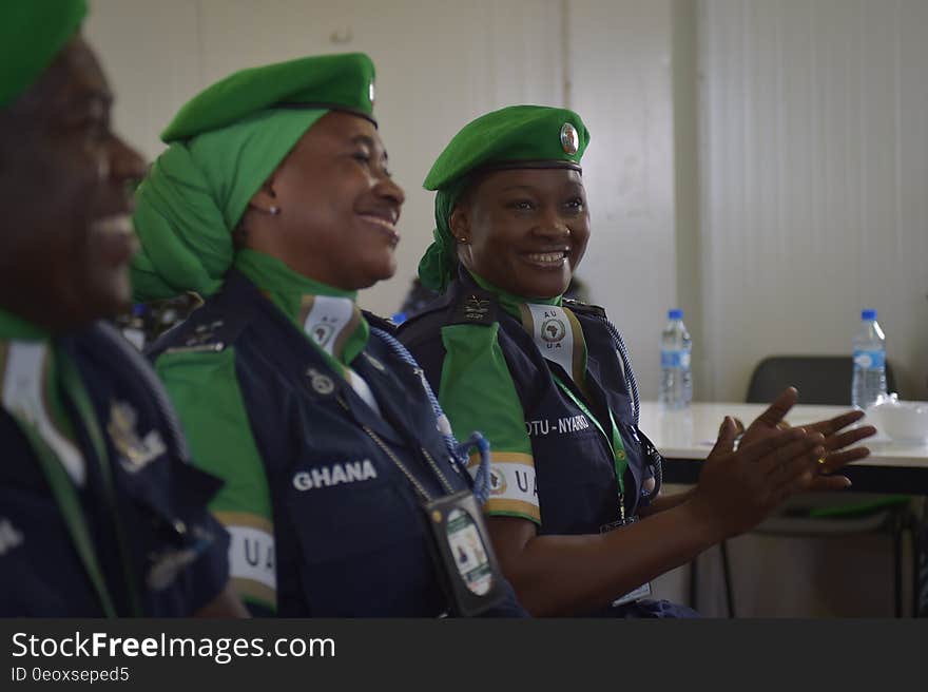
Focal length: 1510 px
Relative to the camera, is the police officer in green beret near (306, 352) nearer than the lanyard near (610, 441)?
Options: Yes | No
Yes
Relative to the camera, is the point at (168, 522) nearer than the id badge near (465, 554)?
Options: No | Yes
Yes
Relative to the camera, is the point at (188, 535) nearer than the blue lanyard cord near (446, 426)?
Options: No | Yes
Yes
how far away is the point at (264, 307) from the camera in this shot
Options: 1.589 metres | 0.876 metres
1.589 metres
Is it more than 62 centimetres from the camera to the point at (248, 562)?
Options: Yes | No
Yes
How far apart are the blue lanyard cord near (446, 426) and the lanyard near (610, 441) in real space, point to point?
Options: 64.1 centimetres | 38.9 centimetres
38.9 centimetres
